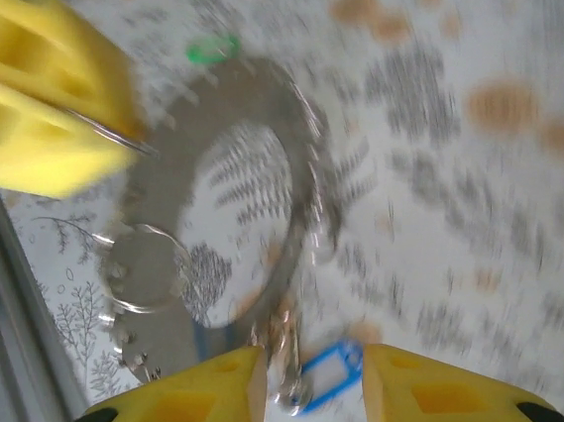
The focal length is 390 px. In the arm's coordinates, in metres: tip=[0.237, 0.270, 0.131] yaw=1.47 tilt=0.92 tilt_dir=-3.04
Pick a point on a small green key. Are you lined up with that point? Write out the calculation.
Small green key: at (213, 52)
Going straight down, the gripper lands at: (373, 383)
Offset right in the picture ≈ -0.112 m
Offset up in the picture ≈ 0.264 m
Picture right, in the arm's axes = (cos(yaw), sin(yaw)) = (cos(1.47), sin(1.47)) = (0.101, 0.995)
Picture up, in the arm's axes = (-sin(yaw), cos(yaw)) = (-0.995, 0.101)
Move = offset right × picture right + offset up × picture up = -0.112 × (0.101, 0.995) + 0.264 × (-0.995, 0.101) = (-0.274, -0.085) m
New position = tip + move = (0.237, 0.270) + (-0.274, -0.085) = (-0.037, 0.185) m
Distance to move = √((-0.274)² + (-0.085)²) = 0.287 m
Lined up (within 0.02 m)? 0.287 ≥ 0.02, so no
